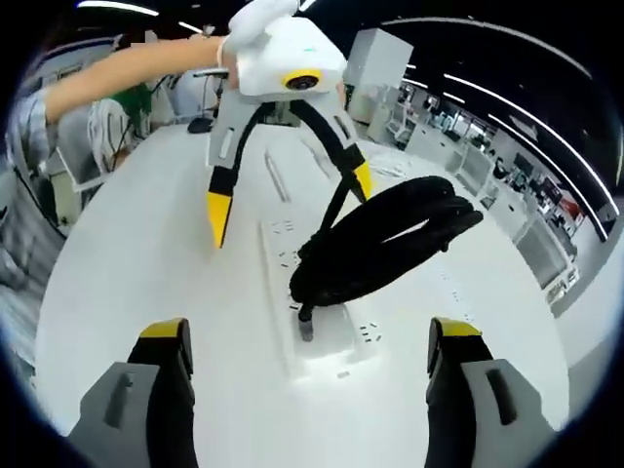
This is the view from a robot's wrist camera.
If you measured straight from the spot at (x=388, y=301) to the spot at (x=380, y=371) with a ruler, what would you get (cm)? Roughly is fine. 9 centimetres or so.
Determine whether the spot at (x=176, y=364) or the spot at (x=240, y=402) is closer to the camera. The spot at (x=176, y=364) is nearer the lens.
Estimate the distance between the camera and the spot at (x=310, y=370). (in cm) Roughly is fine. The depth is 15 centimetres.
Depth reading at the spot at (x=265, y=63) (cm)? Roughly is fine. 9 centimetres, roughly.
